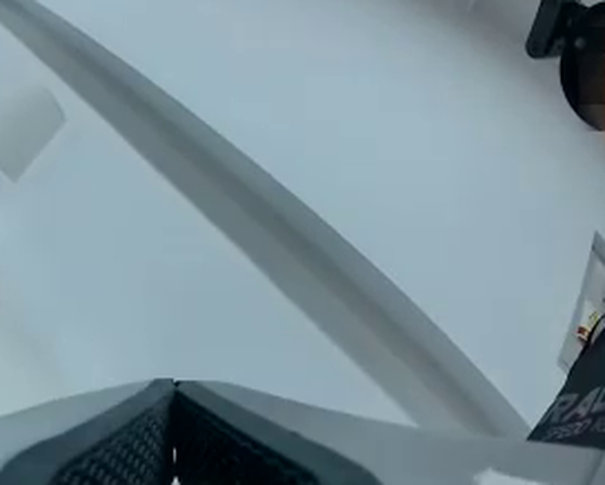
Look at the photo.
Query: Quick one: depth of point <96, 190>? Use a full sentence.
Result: Point <96, 190> appears at a camera distance of 35.3 inches.
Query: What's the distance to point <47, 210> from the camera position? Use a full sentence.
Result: The distance from the camera to point <47, 210> comes out to 32.6 inches.
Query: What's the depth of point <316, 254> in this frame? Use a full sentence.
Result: From the viewpoint of this photo, point <316, 254> is 39.5 inches away.
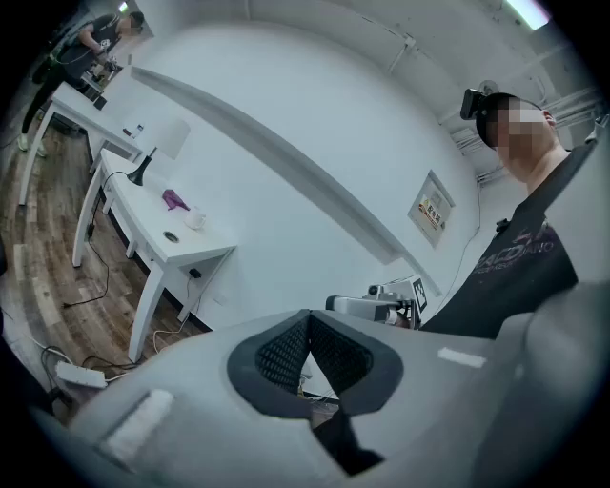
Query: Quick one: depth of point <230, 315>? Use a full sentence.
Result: Point <230, 315> appears at a camera distance of 35.3 inches.
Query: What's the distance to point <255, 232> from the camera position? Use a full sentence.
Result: The distance from the camera to point <255, 232> comes out to 36.1 inches.
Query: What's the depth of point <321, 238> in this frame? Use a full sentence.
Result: From the viewpoint of this photo, point <321, 238> is 38.2 inches away.
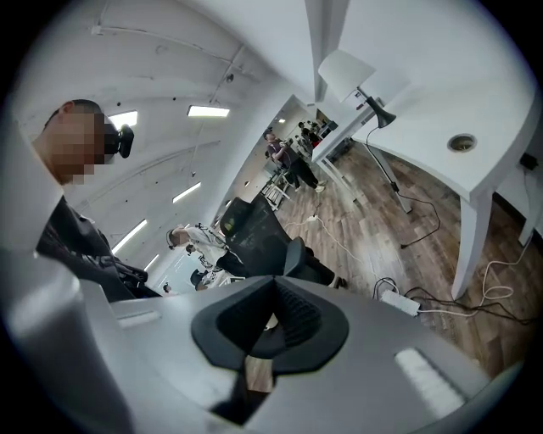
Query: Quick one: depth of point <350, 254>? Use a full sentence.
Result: Point <350, 254> appears at a camera distance of 40.4 inches.
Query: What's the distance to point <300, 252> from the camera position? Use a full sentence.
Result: The distance from the camera to point <300, 252> comes out to 16.6 inches.
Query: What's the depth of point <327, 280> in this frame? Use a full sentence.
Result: From the viewpoint of this photo, point <327, 280> is 20.3 inches away.
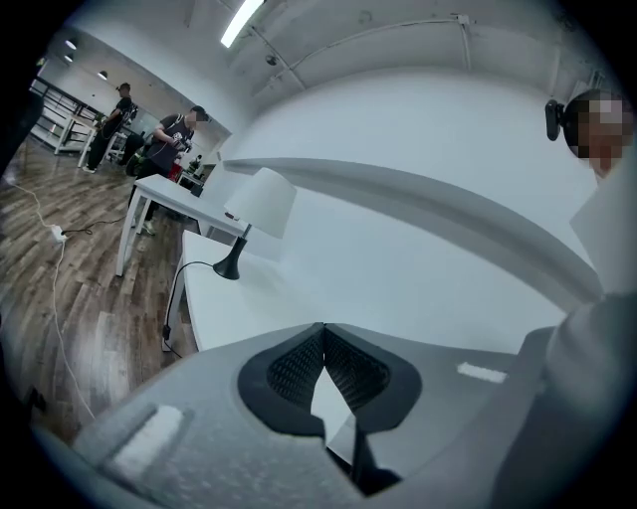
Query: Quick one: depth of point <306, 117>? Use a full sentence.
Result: Point <306, 117> appears at a camera distance of 48.9 inches.
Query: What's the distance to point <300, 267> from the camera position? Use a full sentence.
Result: The distance from the camera to point <300, 267> comes out to 35.4 inches.
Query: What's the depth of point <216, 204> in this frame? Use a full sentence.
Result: From the viewpoint of this photo, point <216, 204> is 82.2 inches away.
